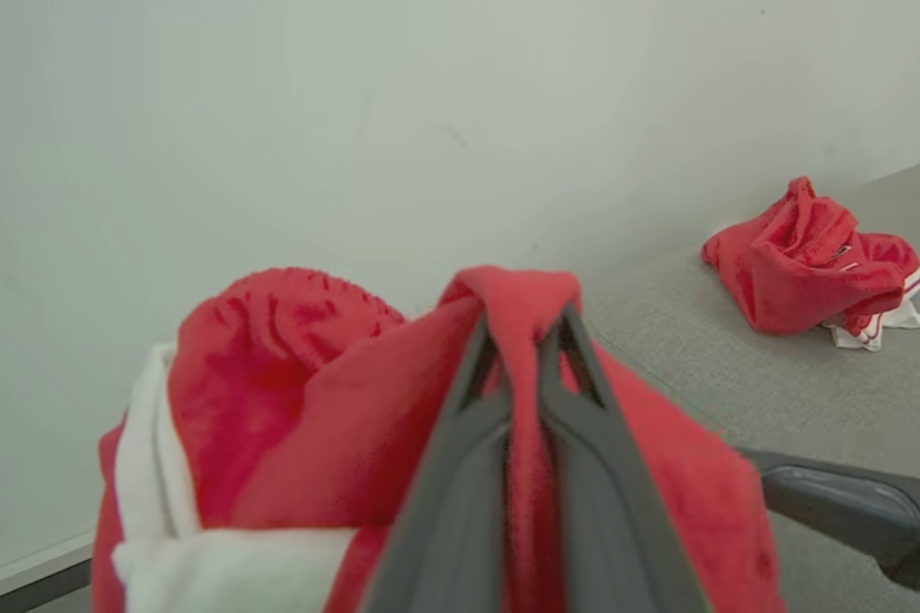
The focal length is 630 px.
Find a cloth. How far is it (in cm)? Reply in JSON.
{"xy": [813, 272], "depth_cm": 49.3}
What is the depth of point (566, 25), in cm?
74.6
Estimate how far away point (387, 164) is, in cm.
68.5
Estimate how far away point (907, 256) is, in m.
0.56
